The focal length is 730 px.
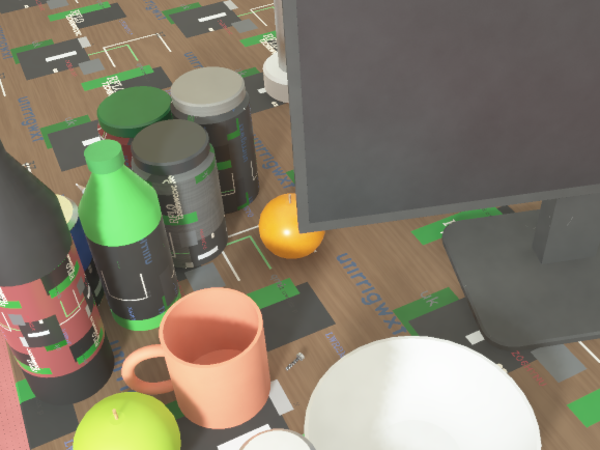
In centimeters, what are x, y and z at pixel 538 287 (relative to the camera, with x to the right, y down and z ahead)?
(22.6, 5.9, 69.3)

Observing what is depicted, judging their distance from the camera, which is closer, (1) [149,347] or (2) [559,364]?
(1) [149,347]

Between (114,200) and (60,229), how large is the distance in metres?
0.068

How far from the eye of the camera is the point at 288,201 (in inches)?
28.50

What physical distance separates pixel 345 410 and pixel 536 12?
1.102ft

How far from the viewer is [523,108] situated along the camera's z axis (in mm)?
573

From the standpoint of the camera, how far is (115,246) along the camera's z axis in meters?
0.618

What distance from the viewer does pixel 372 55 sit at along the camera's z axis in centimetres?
52.3

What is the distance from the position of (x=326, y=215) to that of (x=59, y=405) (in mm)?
284

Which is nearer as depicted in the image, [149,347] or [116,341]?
[149,347]

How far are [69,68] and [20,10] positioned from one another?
0.784ft

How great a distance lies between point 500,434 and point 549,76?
0.279 m

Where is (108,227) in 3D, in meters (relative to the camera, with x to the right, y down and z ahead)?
(-0.158, 0.002, 0.605)

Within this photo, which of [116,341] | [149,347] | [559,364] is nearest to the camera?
[149,347]

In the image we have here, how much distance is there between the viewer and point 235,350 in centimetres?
66.4

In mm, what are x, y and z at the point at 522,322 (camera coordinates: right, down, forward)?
(202, 89, 663)

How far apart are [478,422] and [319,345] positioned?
0.157 metres

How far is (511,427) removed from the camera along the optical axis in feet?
1.848

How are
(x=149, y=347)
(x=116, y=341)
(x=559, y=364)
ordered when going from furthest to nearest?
1. (x=116, y=341)
2. (x=559, y=364)
3. (x=149, y=347)

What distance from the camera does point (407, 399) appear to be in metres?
0.610

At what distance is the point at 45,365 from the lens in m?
0.597

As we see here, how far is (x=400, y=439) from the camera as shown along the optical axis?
23.19 inches
